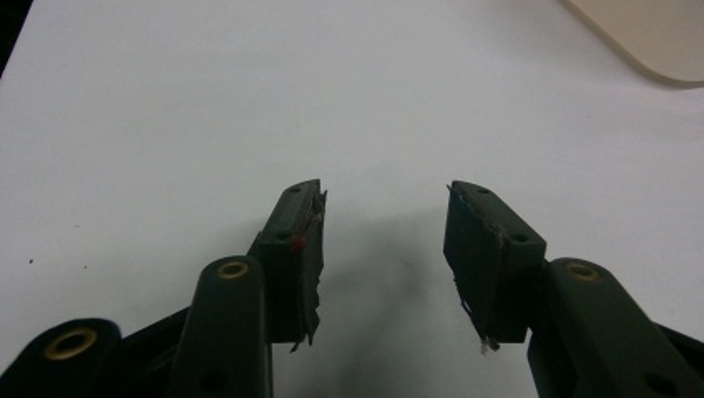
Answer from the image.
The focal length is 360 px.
the camera and point x=283, y=259 more than 3.2 centimetres apart? Answer yes or no.

Yes

Okay, the tray seen at x=648, y=42 versus point x=268, y=75: which one's closer to the camera?

Point x=268, y=75 is closer.

At what distance from the camera does point x=105, y=101 appear? I need it in centimeters.

16.2 centimetres or so.

whats closer to the camera point x=372, y=337 or point x=95, y=148

Point x=372, y=337 is closer.

What is the depth value of point x=171, y=33? I need it in centimeters.

The camera is 19.3 centimetres from point x=171, y=33.

How much distance separates the camera from point x=259, y=25? I need it in centimeters.

I'd say 20.0 centimetres.

